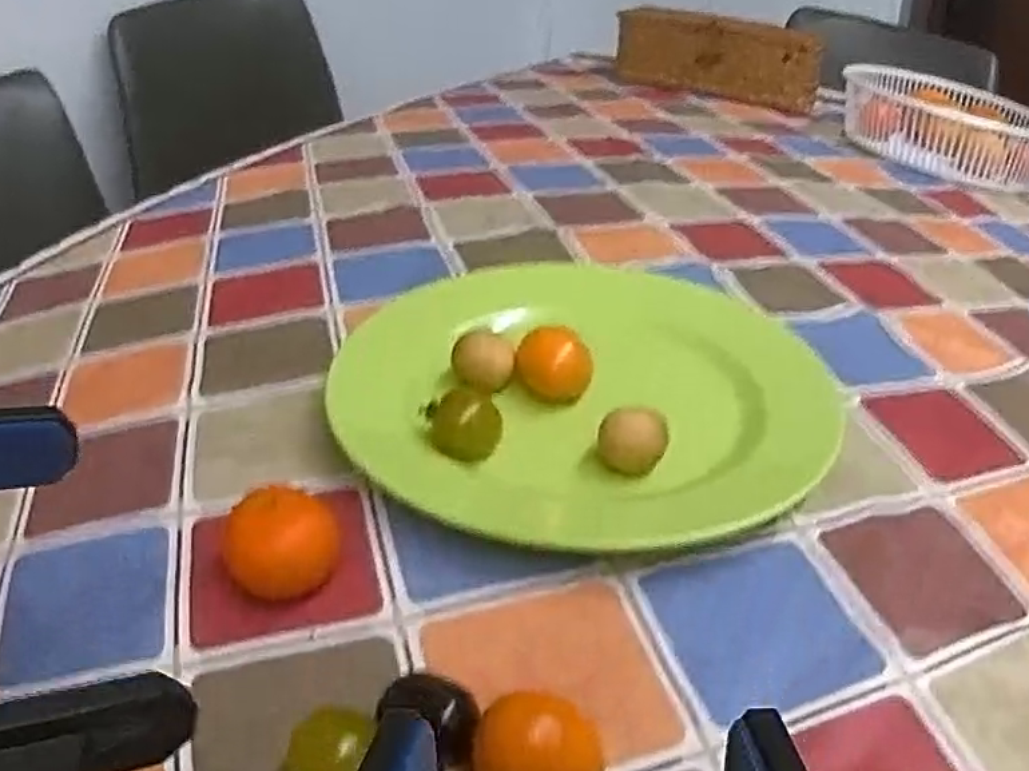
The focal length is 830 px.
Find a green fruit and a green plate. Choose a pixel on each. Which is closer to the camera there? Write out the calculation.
Green fruit: pixel (325, 751), depth: about 19.9 cm
Green plate: pixel (743, 377), depth: about 37.6 cm
Depths: 19.9 < 37.6
Closer to the camera: green fruit
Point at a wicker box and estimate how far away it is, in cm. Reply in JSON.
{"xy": [719, 56], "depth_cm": 89.5}
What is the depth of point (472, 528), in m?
0.271
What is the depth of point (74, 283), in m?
0.460
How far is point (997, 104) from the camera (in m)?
0.843
